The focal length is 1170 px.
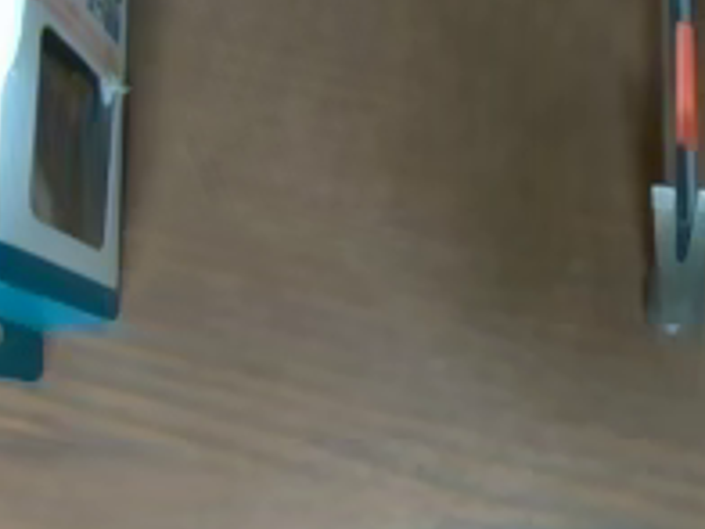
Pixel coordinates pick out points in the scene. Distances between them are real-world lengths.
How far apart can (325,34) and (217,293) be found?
0.257ft

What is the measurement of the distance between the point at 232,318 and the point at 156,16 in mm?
87

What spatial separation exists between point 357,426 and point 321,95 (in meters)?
0.093

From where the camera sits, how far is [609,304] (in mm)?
322

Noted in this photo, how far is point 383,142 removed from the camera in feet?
1.116

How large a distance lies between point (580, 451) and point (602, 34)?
0.119m

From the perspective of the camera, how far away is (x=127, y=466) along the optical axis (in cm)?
33.6

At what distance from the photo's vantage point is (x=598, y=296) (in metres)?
0.323

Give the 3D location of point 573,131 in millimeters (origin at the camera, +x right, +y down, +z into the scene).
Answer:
(62, -38, 332)

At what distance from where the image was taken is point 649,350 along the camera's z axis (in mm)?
318

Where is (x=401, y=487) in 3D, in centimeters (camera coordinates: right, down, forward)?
(1.3, 6.1, 32.3)

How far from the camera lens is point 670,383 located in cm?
31.5

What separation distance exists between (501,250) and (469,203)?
1.6 cm

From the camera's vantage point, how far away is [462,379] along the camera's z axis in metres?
0.325

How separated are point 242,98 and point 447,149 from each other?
5.8 centimetres

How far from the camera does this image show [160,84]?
1.158ft

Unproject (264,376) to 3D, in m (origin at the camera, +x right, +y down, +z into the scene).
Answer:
(-0.023, 0.031, 0.334)

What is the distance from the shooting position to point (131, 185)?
1.146ft
